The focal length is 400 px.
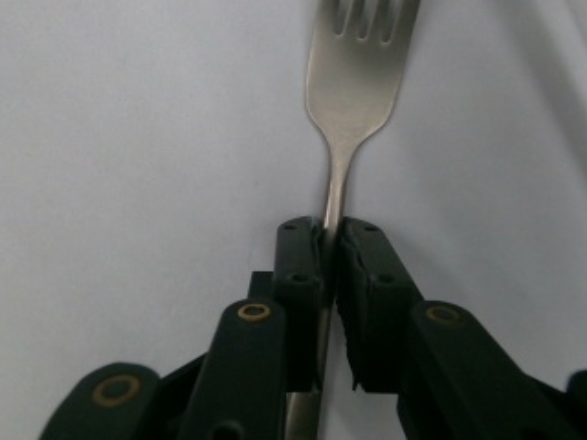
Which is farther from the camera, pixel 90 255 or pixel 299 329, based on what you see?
pixel 90 255

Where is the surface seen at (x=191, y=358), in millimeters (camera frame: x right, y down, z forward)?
(-28, 38, 110)

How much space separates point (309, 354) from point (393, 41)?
0.210 feet

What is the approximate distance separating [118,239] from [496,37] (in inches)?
4.31

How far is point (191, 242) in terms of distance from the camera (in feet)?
0.345

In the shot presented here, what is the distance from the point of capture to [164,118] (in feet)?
0.328

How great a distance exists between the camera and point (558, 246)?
0.110 m

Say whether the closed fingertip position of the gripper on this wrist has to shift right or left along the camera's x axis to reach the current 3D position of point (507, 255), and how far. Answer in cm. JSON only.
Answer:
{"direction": "right", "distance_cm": 5.2}

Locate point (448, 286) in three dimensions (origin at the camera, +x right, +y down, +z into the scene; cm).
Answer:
(4.3, 1.8, 11.0)

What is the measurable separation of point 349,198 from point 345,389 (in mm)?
46

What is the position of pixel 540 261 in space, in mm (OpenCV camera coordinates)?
(68, 11, 111)

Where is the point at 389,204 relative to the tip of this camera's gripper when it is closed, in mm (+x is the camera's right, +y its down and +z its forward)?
(19, -11, -7)

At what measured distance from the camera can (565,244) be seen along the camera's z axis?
11.0 centimetres

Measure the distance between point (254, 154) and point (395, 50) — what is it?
0.041 m

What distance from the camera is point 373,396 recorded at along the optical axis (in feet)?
0.346

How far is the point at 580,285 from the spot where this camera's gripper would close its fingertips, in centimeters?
7.5

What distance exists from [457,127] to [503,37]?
2.4cm

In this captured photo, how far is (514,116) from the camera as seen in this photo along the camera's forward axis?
0.340 feet

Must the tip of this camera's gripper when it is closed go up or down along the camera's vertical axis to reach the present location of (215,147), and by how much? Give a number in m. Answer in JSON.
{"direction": "up", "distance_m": 0.025}

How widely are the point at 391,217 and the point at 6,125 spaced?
0.333ft

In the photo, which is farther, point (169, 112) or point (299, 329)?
point (169, 112)

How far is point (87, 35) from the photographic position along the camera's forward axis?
0.096 metres

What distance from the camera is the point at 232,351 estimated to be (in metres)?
0.060

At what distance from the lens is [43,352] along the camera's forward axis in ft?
0.356
